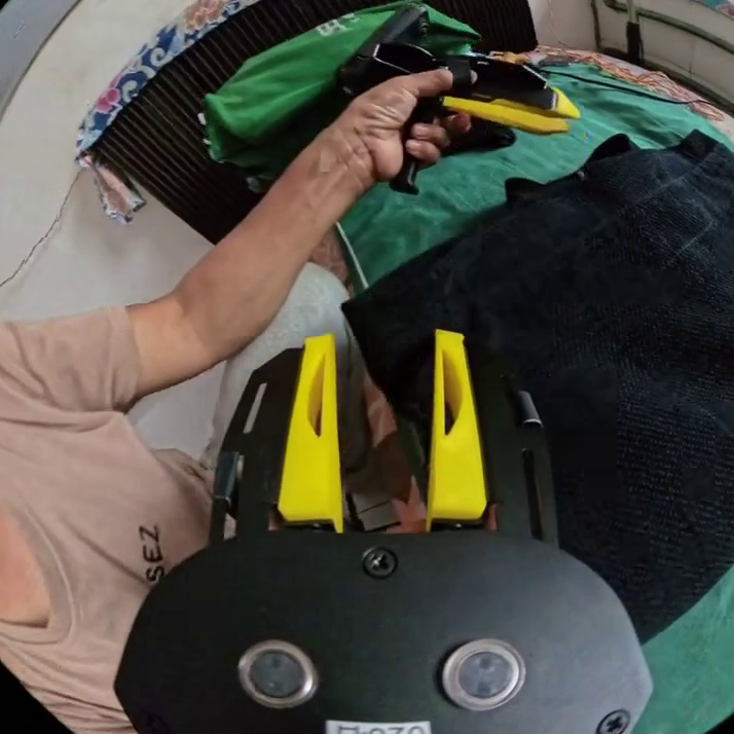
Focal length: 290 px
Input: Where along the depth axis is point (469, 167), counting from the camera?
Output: about 47.7 centimeters
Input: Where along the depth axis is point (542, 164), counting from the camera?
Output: about 41.5 centimeters
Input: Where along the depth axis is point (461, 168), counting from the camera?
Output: about 48.5 centimeters
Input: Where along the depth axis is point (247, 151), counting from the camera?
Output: about 46.0 centimeters
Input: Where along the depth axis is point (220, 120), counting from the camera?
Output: about 39.9 centimeters
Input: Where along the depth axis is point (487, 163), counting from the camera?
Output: about 46.0 centimeters
